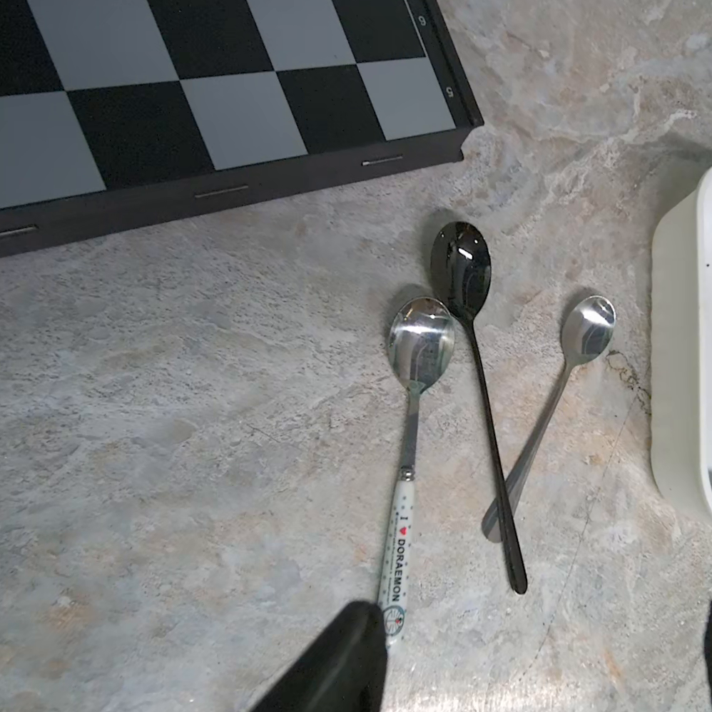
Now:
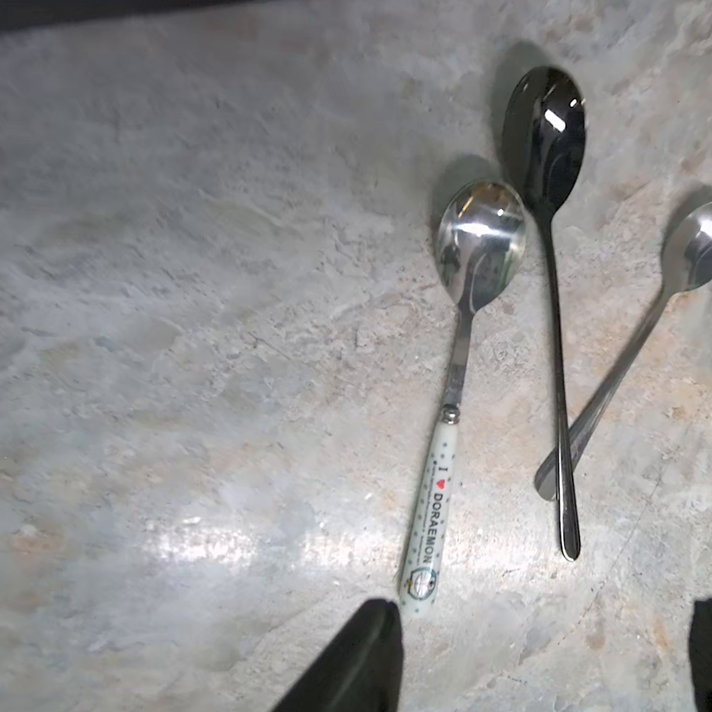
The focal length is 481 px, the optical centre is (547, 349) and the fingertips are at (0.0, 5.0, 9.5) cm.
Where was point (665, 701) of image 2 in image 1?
out of view
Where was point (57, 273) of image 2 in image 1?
[107, 392]
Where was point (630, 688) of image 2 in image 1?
out of view
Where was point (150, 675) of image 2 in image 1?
out of view
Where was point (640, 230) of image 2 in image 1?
[541, 323]
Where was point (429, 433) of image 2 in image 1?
[391, 492]
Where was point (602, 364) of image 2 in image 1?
[526, 425]
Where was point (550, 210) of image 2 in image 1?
[470, 314]
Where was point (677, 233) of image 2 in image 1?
[568, 322]
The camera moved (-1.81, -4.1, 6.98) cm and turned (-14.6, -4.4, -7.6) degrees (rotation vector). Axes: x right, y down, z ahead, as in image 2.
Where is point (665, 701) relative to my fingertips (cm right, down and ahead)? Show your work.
Same point in image 1: out of view, so can't triangulate
Depth by eye ≈ 28.4 cm
Right of the camera ≈ 7.0 cm
Down from the camera ≈ 19.5 cm
From the fingertips = (right, down, depth) − fingertips = (7.0, 19.5, 28.4) − (0.0, 5.0, 9.5) = (7.0, 14.5, 18.9) cm
If I closed now, would that point be between the fingertips? no
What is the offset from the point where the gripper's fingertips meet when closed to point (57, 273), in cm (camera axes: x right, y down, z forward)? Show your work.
Same point in image 1: (107, 392)
Lens distortion: small
Without the rotation = (107, 392) rotated by (14.6, 4.4, 7.6) degrees = (167, 216)
Shift in x = 167 − 57 = 110 px
Pixels from centre = 167 − 547 = -380 px
Depth = (focal length × move right − pixels from centre × move ahead) ÷ shift = (481 × (-1.81) − (-380) × 6.98) ÷ 110 = (-870.61 − (-2652.4)) ÷ 110 = 1781.79 ÷ 110 = 16.2 cm
Right of the camera ≈ -16.6 cm
Down from the camera ≈ -2.4 cm
From the fingertips = (right, down, depth) − fingertips = (-16.6, -2.4, 16.2) − (0.0, 5.0, 9.5) = (-16.6, -7.4, 6.7) cm
If I closed now, would that point be between the fingertips? no
